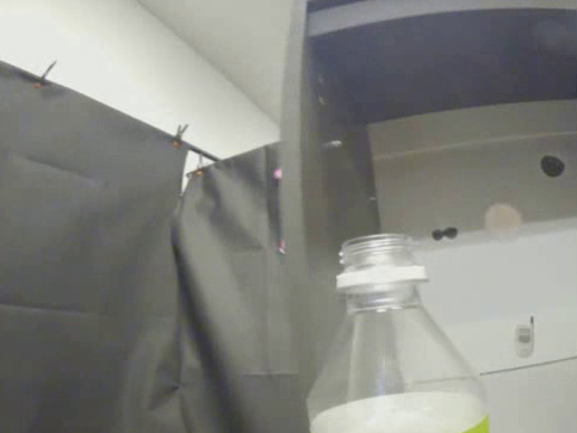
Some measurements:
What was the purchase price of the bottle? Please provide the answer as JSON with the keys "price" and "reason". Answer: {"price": null, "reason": "The purchase price cannot be determined from the photo."}
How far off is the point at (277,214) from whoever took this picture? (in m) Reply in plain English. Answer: 1.15 m from the camera.
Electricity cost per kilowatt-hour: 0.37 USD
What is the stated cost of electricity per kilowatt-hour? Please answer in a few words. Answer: 0.37 USD
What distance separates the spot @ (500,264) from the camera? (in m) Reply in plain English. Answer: The camera is 0.47 m from the spot @ (500,264).
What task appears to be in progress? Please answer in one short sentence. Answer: A bottle appears to be being handled or held in front of the camera, although the exact task is unclear.
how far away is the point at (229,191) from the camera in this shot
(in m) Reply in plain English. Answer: Approximately 1.27 m.
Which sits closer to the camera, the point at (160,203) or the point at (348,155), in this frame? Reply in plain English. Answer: The nearer one is the point at (348,155).
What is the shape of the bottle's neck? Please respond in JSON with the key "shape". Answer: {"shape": "cylindrical"}
